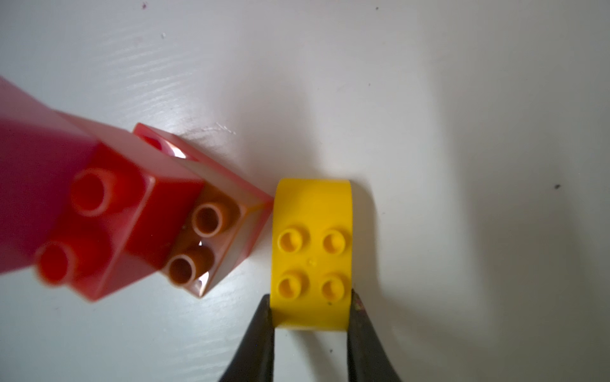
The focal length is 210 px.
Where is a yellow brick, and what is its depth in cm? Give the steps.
Position in the image: (312, 204)
Endpoints: (272, 253), (351, 256)
Apparent size = sqrt((351 - 272)^2 + (256 - 253)^2) = 79 px
True size ≈ 3.1 cm
Depth = focal length * true size / apparent size = 210 * 3.1 / 79 = 8.2 cm
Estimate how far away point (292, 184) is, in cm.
8.8
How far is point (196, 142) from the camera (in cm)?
10.0
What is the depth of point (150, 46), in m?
0.10
